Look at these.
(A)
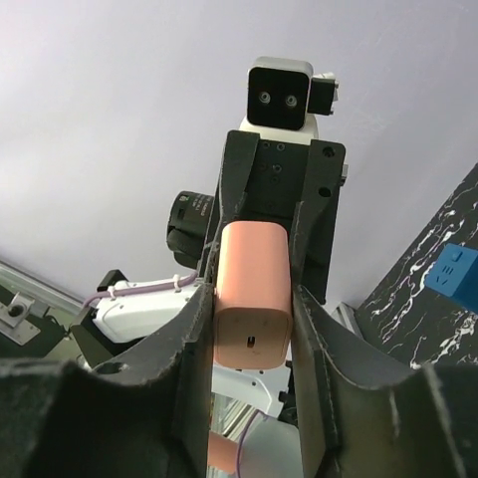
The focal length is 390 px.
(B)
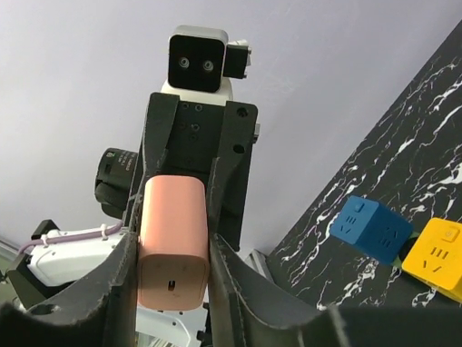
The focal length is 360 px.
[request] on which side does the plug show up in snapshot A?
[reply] right
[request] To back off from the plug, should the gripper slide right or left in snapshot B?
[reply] left
